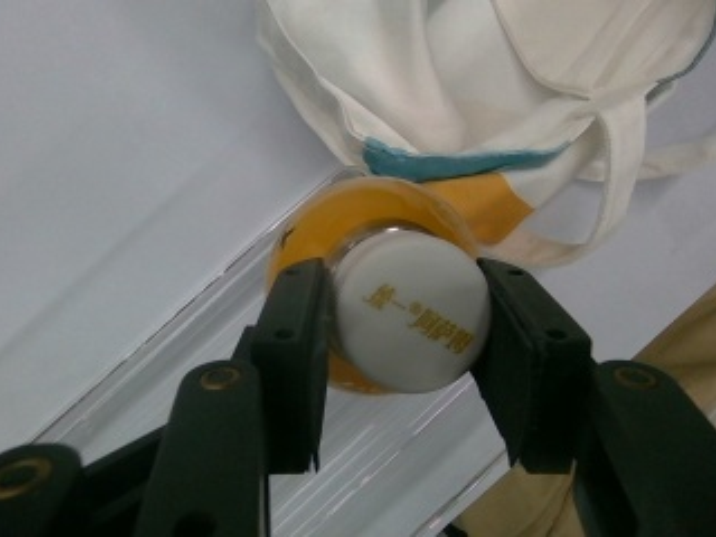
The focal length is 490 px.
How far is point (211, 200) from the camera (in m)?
0.288
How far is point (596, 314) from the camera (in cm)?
31.3
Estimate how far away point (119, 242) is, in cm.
28.4
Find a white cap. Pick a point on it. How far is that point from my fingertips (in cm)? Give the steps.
Where the fingertips would meet: at (397, 296), depth ~ 11.2 cm
White cap: at (410, 316), depth ~ 9.2 cm
Ahead = object depth - fingertip depth = 9.2 - 11.2 = -2.0 cm
Right of the fingertips ~ 0.1 cm
Down from the fingertips ~ 0.3 cm
Distance = sqrt(ahead**2 + right**2 + down**2) = sqrt((-2.0)**2 + 0.1**2 + 0.3**2) = 2.0 cm
